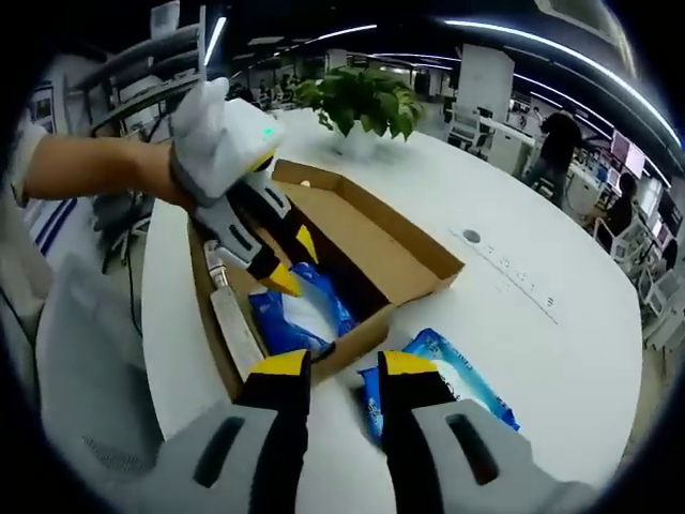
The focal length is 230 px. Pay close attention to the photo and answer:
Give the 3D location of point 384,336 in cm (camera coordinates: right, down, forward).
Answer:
(4.4, 8.8, 22.4)

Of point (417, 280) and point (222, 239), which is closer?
point (222, 239)

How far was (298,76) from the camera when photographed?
4582mm

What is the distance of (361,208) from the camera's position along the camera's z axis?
412mm

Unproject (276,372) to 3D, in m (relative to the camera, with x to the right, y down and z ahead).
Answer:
(-0.028, 0.051, 0.083)

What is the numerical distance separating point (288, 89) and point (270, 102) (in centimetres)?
65.6

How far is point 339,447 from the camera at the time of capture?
0.161 meters

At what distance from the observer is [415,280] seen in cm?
27.8

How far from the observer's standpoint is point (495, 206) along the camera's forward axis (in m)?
0.495

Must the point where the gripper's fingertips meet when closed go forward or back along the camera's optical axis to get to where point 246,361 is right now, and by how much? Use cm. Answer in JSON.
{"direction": "forward", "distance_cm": 4.0}

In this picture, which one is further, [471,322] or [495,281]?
[495,281]

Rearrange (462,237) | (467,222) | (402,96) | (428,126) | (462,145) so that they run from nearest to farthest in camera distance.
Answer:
1. (462,237)
2. (467,222)
3. (402,96)
4. (462,145)
5. (428,126)

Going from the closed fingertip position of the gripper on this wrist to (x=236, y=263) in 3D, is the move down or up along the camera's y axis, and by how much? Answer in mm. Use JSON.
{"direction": "up", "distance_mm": 46}

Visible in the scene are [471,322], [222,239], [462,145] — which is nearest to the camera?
[222,239]

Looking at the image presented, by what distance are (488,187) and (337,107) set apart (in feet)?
1.658

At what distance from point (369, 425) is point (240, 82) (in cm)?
687.5

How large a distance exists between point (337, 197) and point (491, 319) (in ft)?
1.149

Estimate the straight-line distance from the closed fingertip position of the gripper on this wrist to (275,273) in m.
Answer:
0.107

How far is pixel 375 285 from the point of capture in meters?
0.203

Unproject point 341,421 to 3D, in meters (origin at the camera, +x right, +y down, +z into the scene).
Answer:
(-0.001, 0.171, 0.183)

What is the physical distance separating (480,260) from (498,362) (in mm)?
189

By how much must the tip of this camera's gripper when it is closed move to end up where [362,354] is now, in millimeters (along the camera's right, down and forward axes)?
(9, 55, 100)

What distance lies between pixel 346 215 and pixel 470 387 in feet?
0.999

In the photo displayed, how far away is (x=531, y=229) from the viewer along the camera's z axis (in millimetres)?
432

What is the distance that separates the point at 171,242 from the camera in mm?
371

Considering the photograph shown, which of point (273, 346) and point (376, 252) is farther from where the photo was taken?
point (376, 252)

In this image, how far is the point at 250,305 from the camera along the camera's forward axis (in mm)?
278
